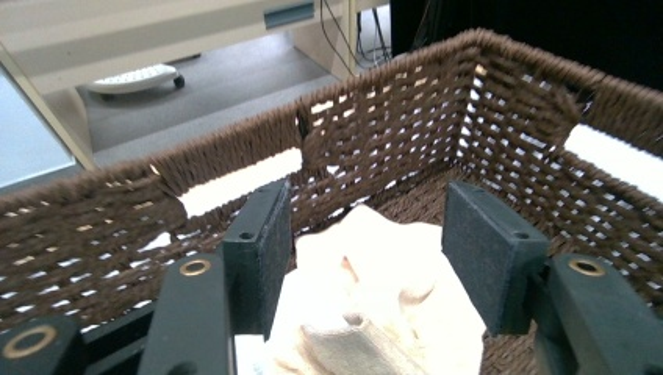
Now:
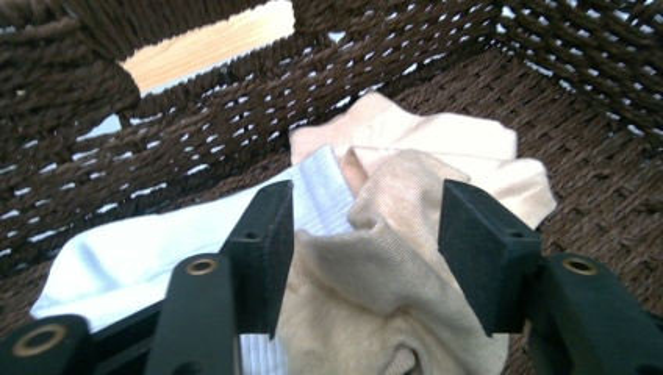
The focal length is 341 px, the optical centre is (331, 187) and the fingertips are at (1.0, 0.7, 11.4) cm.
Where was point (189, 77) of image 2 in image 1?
[223, 203]
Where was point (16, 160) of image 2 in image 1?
[93, 269]
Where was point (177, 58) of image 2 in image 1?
[217, 191]
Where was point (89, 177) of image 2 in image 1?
[139, 280]
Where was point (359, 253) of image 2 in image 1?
[352, 343]
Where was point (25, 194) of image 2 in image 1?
[91, 295]
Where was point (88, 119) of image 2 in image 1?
[149, 237]
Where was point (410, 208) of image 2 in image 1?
[390, 305]
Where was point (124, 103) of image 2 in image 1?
[176, 225]
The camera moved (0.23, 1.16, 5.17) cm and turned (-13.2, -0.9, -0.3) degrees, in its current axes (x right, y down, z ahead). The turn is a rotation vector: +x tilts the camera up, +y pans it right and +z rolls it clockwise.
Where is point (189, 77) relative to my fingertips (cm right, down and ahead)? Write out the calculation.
Same point in image 1: (223, 203)
Lens distortion: small
Without the rotation = (223, 203) rotated by (13.2, 0.9, 0.3) degrees = (227, 123)
Disparity in y = 123 - 77 = 46 px
Pixels from centre = 123 - 187 = -64 px
Depth = (focal length × move down - pixels from centre × move ahead) / disparity = (341 × 1.16 - (-64) × 5.17) / 46 = (395.56 - (-330.88)) / 46 = 726.44 / 46 = 15.8 cm
Right of the camera = (x - centre x) × depth / focal length = (189 - 331) × 15.8 / 341 = -6.6 cm
Down from the camera = (y - centre y) × depth / focal length = (77 - 187) × 15.8 / 341 = -5.1 cm
From the fingertips = (right, down, depth) - fingertips = (-6.6, -5.1, 15.8) - (1.0, 0.7, 11.4) = (-7.6, -5.8, 4.4) cm
Would the fingertips close on that exact spot? no
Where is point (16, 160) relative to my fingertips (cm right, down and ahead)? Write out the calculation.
Same point in image 1: (93, 269)
Lens distortion: small
Without the rotation = (93, 269) rotated by (13.2, 0.9, 0.3) degrees = (107, 187)
Disparity in x = 107 - 16 = 91 px
Pixels from centre = 107 - 331 = -224 px
Depth = (focal length × move right - pixels from centre × move ahead) / disparity = (341 × 0.23 - (-224) × 5.17) / 91 = (78.43 - (-1158.08)) / 91 = 1236.51 / 91 = 13.6 cm
Right of the camera = (x - centre x) × depth / focal length = (16 - 331) × 13.6 / 341 = -12.6 cm
Down from the camera = (y - centre y) × depth / focal length = (160 - 187) × 13.6 / 341 = -1.1 cm
From the fingertips = (right, down, depth) - fingertips = (-12.6, -1.1, 13.6) - (1.0, 0.7, 11.4) = (-13.6, -1.8, 2.2) cm
Would the fingertips close on that exact spot? no
